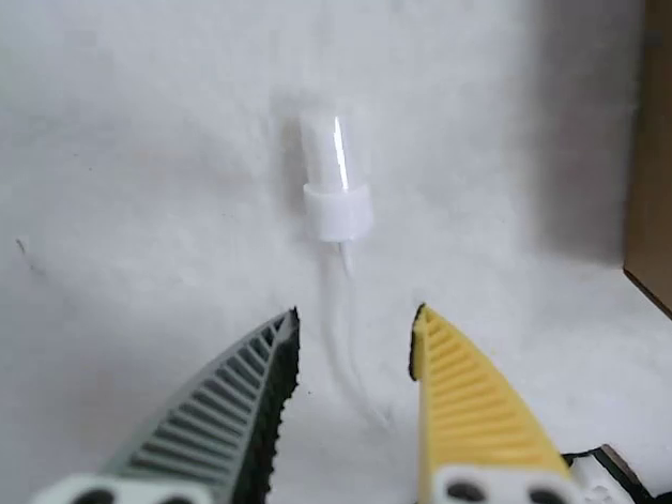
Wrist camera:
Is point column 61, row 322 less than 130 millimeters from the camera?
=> No
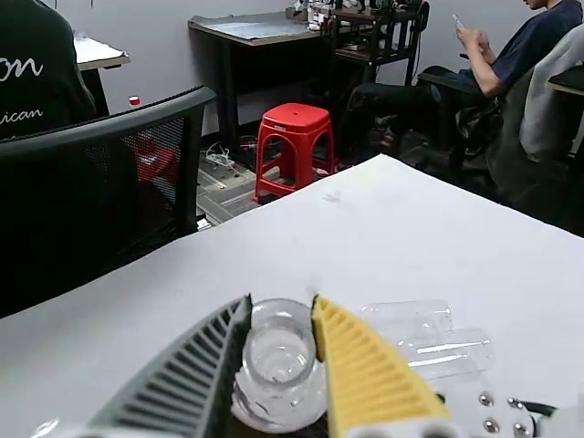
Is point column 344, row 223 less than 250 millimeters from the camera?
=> No
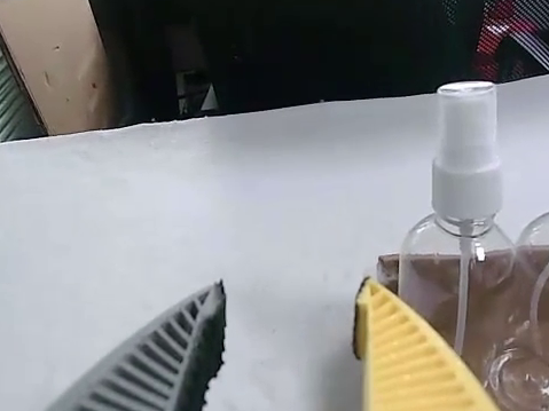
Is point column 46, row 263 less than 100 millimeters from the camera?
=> No
